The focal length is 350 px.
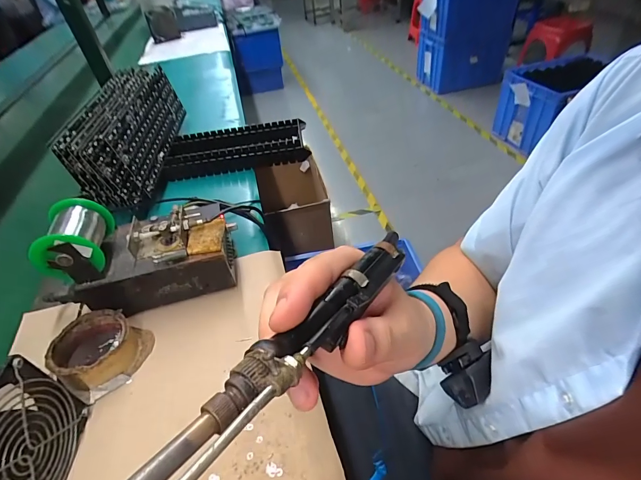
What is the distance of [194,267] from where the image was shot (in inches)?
17.10

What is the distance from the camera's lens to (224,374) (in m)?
0.393

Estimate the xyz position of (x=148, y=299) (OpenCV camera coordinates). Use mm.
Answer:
(-220, 77, 449)

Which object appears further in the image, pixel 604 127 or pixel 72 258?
pixel 72 258

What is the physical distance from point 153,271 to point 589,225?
42.9 cm

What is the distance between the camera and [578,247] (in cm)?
24.3

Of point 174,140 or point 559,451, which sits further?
point 174,140

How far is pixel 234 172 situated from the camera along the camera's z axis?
0.701m

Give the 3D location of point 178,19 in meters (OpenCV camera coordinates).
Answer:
(-0.784, -1.222, 1.942)

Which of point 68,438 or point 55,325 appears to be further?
point 55,325

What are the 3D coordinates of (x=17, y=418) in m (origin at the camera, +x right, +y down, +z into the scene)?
(-0.249, 0.147, 0.289)

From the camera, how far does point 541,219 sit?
0.277m

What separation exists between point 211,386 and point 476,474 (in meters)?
0.272

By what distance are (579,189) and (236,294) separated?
0.381m

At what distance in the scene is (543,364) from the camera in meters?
0.252

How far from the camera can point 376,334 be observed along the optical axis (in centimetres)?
17.3

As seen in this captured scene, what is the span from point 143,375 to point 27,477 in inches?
4.94

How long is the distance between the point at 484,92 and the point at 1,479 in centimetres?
282.8

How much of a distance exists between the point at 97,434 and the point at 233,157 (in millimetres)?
487

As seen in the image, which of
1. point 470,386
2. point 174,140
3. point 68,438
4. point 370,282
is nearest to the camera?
point 370,282

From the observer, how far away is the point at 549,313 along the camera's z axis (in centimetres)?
25.4

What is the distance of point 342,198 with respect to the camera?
1.813 meters

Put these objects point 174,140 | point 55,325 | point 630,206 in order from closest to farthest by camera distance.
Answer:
point 630,206 → point 55,325 → point 174,140
